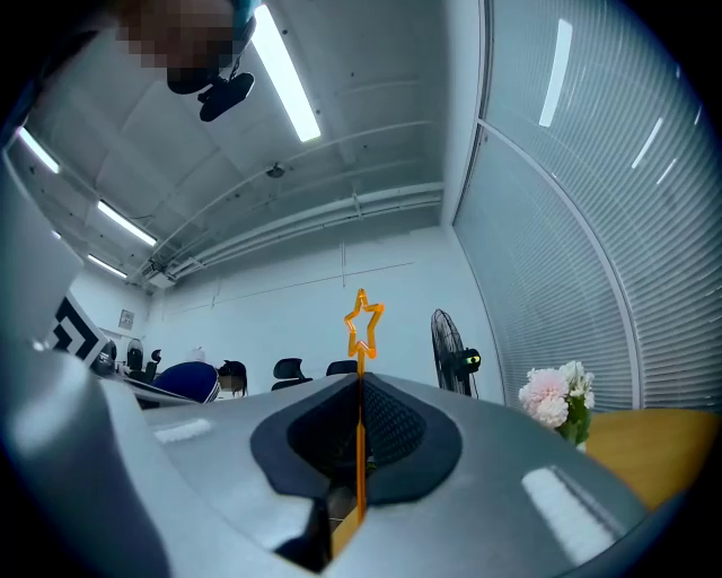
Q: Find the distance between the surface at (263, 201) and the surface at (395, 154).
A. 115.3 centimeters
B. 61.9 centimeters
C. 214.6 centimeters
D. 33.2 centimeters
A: C.
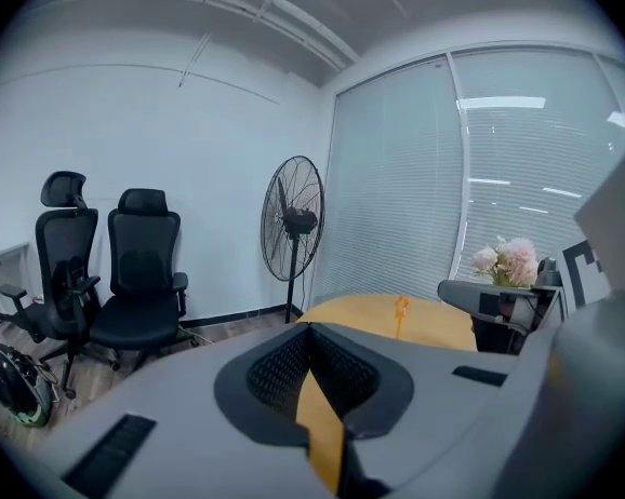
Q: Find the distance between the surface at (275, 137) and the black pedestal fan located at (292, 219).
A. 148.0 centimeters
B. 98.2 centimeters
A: B.
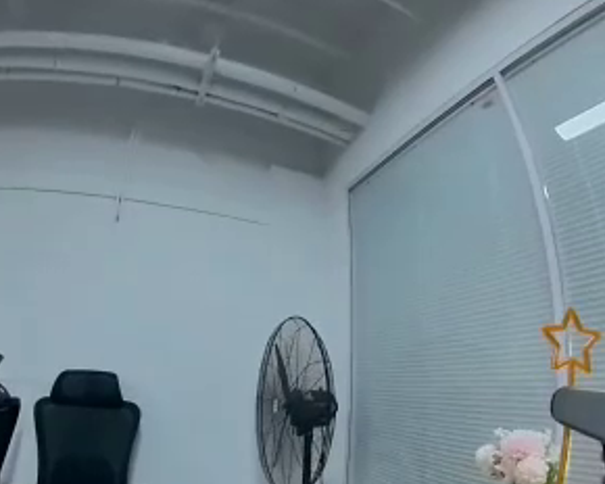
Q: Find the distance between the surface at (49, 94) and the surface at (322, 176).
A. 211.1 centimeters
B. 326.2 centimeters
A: A.
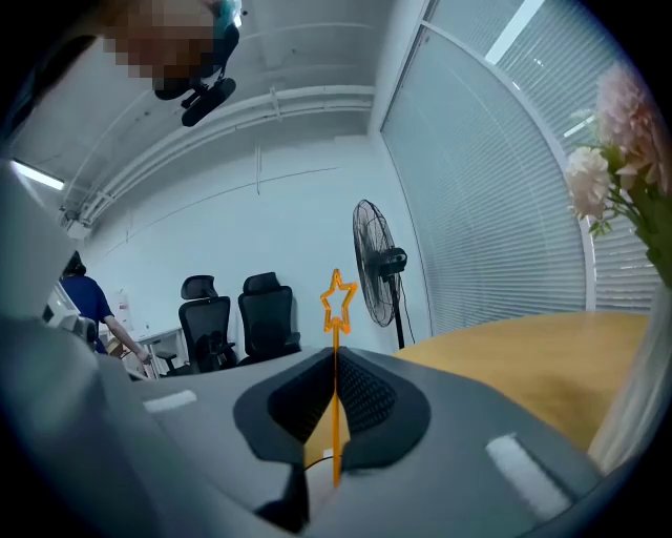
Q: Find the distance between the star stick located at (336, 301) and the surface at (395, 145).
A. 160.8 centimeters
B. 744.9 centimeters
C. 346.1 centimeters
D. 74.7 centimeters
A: A.
